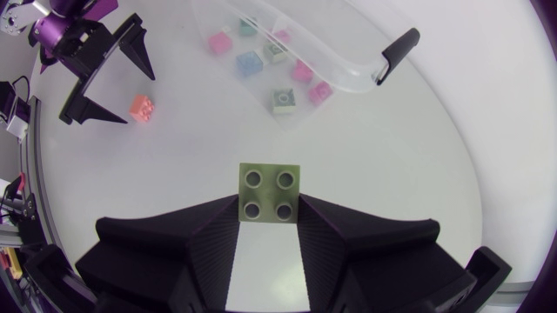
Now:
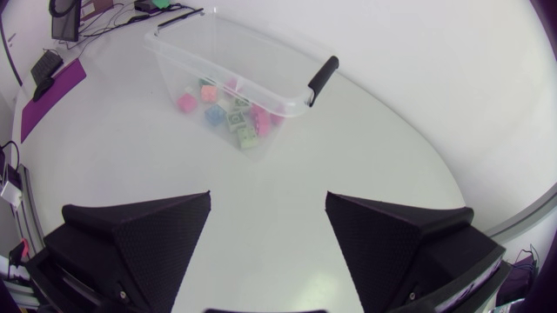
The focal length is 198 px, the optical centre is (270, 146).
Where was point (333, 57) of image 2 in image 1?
[414, 30]
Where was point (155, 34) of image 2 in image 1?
out of view
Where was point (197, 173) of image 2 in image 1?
[213, 129]
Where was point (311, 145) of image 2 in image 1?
[355, 128]
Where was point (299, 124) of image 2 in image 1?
[348, 99]
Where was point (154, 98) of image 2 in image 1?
[185, 35]
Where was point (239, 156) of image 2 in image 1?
[268, 119]
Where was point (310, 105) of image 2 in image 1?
[378, 83]
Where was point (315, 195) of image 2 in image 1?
[344, 190]
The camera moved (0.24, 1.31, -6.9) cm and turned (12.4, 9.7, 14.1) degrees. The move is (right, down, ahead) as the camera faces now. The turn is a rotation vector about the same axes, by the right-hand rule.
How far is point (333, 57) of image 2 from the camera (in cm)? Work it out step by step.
Match in image 1: (414, 30)
Lens distortion: too large to triangulate
Depth ≈ 25.9 cm
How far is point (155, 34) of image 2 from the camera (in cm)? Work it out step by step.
Match in image 1: out of view, so can't triangulate
Depth ≈ 25.1 cm
